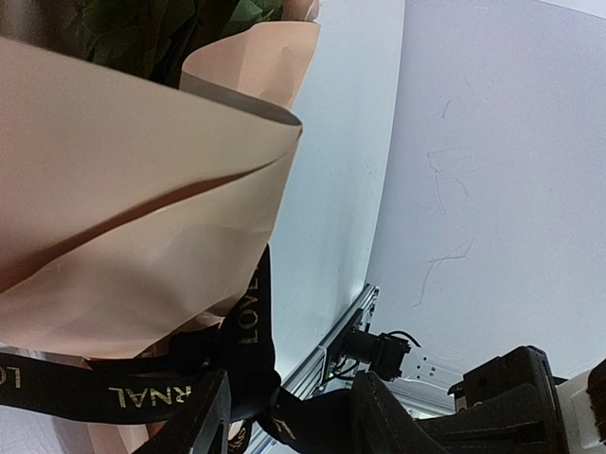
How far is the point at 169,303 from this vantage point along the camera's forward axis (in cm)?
8.3

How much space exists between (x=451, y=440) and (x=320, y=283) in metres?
0.363

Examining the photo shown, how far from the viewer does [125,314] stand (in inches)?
2.95

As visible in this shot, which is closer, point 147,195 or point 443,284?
point 147,195

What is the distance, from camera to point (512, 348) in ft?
2.064

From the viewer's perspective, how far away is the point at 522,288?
603mm

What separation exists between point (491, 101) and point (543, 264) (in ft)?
1.244

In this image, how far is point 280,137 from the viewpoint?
63mm

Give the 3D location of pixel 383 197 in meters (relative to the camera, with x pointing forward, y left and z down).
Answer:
(0.722, -0.202, -0.055)

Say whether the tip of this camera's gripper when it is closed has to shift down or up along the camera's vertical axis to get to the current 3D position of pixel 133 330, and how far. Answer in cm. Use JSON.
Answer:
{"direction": "up", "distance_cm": 2.0}

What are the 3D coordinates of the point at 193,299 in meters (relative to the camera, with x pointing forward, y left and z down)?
(0.091, 0.030, 0.023)

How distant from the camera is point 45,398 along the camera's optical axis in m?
0.088

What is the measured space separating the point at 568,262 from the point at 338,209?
22.54 inches

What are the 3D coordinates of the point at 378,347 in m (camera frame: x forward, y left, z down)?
(0.576, -0.161, 0.244)

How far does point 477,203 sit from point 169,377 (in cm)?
68.8

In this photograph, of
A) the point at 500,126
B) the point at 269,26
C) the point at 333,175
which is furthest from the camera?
the point at 500,126

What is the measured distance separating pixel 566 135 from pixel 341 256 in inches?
22.06

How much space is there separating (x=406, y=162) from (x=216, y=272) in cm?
66.8

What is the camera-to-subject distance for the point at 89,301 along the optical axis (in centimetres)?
6.3

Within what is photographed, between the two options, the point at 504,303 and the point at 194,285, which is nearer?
the point at 194,285

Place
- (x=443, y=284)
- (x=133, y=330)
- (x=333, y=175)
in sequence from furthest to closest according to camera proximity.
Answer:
(x=443, y=284) → (x=333, y=175) → (x=133, y=330)

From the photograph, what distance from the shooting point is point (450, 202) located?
65.6cm

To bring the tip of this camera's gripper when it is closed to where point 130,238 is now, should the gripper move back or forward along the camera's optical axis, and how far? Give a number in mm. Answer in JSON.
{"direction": "back", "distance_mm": 37}

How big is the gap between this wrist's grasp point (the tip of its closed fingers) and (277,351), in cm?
29.9

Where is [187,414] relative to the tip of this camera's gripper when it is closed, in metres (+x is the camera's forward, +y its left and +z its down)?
(-0.028, 0.026, -0.005)

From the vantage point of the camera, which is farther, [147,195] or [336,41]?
[336,41]

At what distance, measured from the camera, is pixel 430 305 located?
71.7cm
